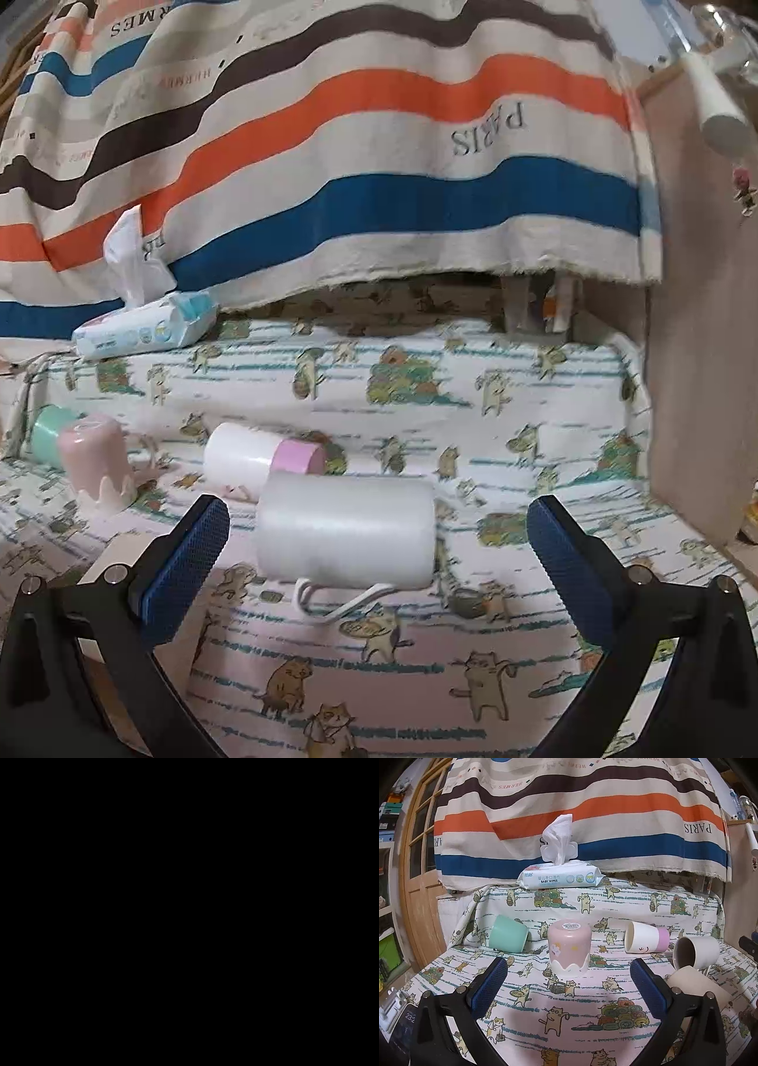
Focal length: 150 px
**Question:** How far away does the white-and-pink cup @ column 646, row 940 sit from the point where this was shot?
[1] 0.30 m [2] 0.16 m
**Answer:** [1] 0.30 m

**Question:** Estimate how far from the lens pixel column 647, row 834 is.
[1] 0.46 m [2] 0.65 m [3] 0.33 m
**Answer:** [3] 0.33 m

**Question:** The pink cup @ column 569, row 946 and the mint cup @ column 508, row 934: how much farther off is the second one?
[1] 0.09 m [2] 0.23 m [3] 0.14 m
**Answer:** [1] 0.09 m

